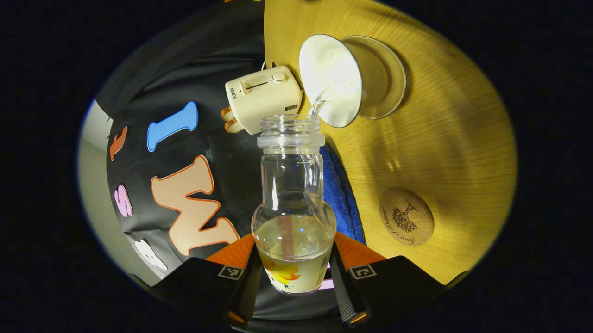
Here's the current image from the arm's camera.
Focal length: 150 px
For this image, is the camera closer to pixel [343, 242] or not, when compared with pixel [308, 226]? (Y/N) -> N
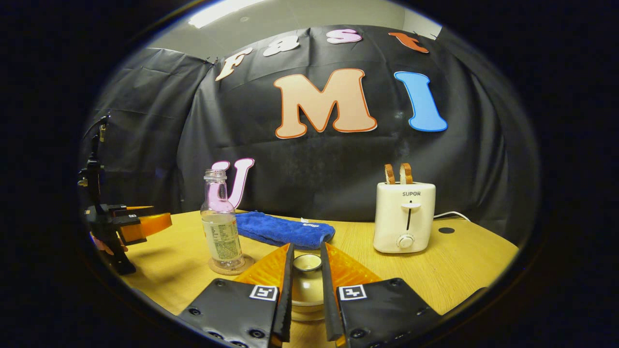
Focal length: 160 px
For this image, is the camera closer to the cream two-slot toaster seen at [405, 217] or not, when compared with the round cork coaster seen at [225, 271]? (Y/N) -> N
